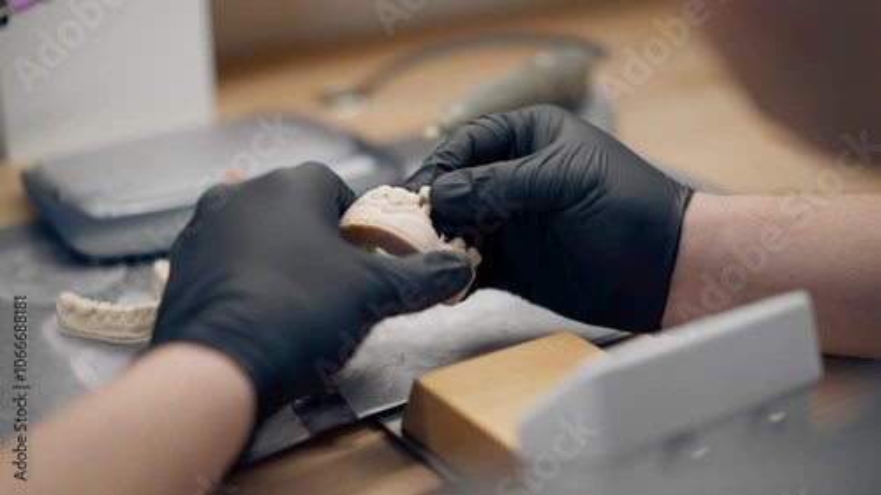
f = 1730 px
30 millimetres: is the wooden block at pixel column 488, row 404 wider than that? yes
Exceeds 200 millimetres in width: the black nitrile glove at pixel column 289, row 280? no
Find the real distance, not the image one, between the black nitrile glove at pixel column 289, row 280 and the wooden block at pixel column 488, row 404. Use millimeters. 97 millimetres
